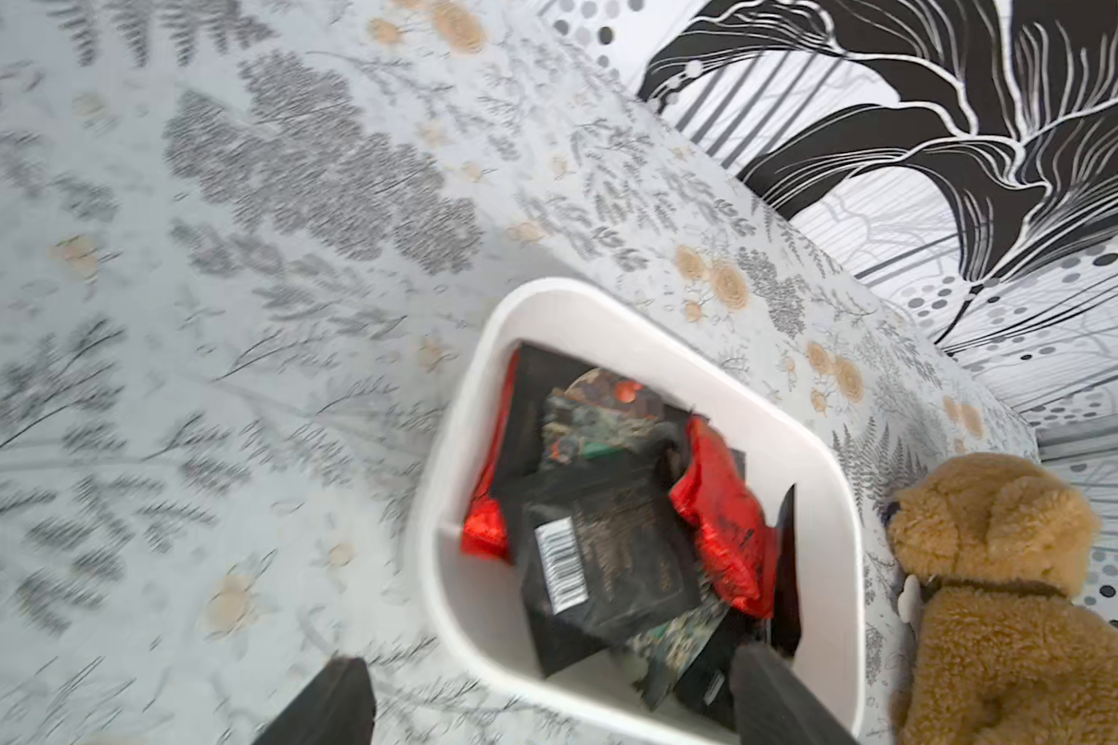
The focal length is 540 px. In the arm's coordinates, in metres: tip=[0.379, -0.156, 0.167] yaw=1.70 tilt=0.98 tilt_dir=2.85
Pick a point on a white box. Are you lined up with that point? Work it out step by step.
White box: pixel (595, 305)
Spot straight below the gripper: (340, 640)
Gap right in the picture ≈ 0.086 m
Gap up in the picture ≈ 0.138 m
Picture right, in the arm's axes = (cos(yaw), sin(yaw)) = (cos(1.70), sin(1.70)) = (-0.129, 0.992)
Picture up, in the arm's axes = (-sin(yaw), cos(yaw)) = (-0.992, -0.129)
Move = gap right × picture right + gap up × picture up = 0.086 × (-0.129, 0.992) + 0.138 × (-0.992, -0.129) = (-0.148, 0.068) m
New position = tip + move = (0.379, -0.156) + (-0.148, 0.068) = (0.231, -0.088) m
Length of the move = √((-0.148)² + 0.068²) = 0.163 m
Lined up (within 0.02 m)? 0.163 ≥ 0.02, so no
